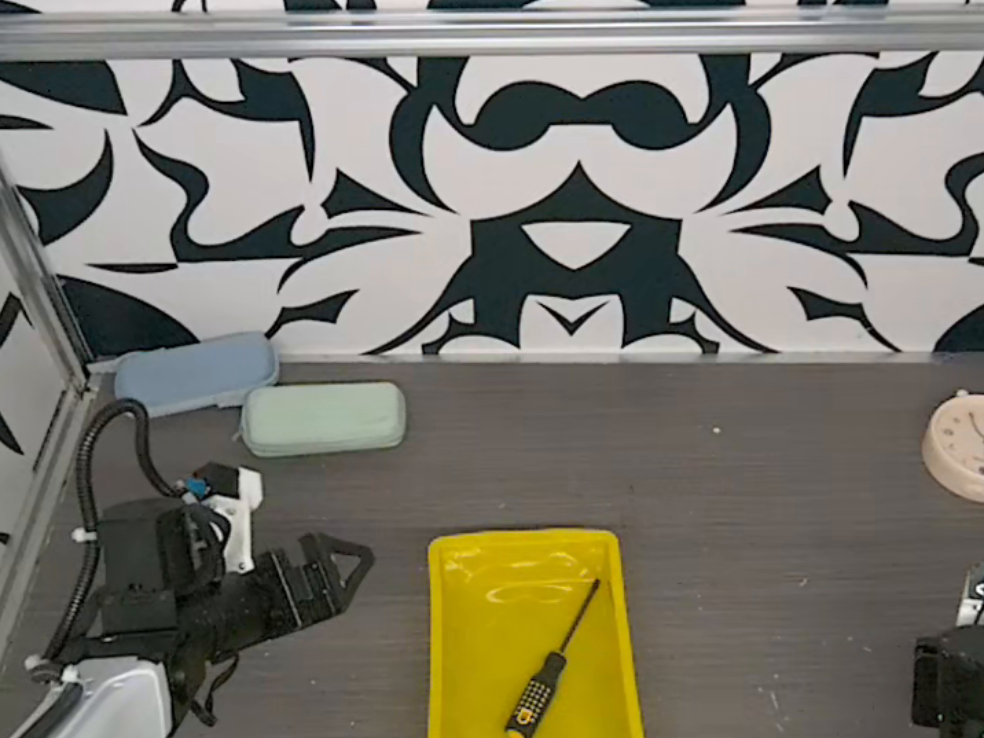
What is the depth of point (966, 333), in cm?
124.3
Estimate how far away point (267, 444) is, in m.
1.136
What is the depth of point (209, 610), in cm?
76.6
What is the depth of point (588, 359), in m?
1.249
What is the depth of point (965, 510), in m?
1.110
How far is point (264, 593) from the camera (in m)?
0.803
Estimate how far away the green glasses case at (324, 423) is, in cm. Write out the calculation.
Actual size ≈ 18.2 cm
Endpoints: (241, 423), (406, 423)
Size in the image = 406 - 241 = 165 px
Focal length ≈ 1040 px
Depth = focal length * actual size / size in the image = 1040 * 18.2 / 165 = 114.7 cm
